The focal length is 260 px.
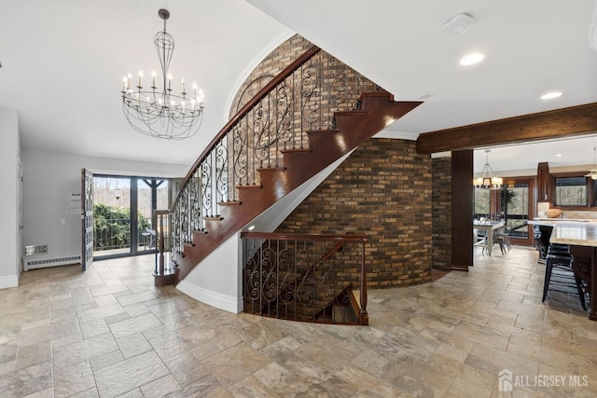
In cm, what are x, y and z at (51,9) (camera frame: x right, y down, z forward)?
(-299, -229, 310)

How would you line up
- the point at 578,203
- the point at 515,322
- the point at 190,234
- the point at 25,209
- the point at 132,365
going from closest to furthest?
the point at 132,365, the point at 515,322, the point at 190,234, the point at 25,209, the point at 578,203

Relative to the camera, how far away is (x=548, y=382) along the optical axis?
6.67 ft

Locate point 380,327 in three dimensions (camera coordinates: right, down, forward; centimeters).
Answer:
(93, 146, 291)

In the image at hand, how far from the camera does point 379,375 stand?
2.11 m

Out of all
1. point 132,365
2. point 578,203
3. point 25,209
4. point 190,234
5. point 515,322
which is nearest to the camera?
point 132,365

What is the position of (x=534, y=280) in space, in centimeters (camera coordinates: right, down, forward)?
(438, 151, 477)

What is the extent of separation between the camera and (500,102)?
299cm

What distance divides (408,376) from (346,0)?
270cm

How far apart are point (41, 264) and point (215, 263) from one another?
485 centimetres

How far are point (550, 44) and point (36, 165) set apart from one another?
834cm

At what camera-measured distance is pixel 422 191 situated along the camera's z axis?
15.1ft

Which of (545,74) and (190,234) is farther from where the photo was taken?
(190,234)

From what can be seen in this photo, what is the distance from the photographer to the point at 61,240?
227 inches

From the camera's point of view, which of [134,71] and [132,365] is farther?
[134,71]

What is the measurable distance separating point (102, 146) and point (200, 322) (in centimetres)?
500

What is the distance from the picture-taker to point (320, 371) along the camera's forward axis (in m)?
2.15

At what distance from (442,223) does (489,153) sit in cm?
343

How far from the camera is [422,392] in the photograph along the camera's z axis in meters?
1.91

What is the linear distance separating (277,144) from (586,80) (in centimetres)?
329

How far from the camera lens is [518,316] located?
10.5 ft

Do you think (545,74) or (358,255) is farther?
(358,255)

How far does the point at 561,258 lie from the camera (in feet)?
12.1
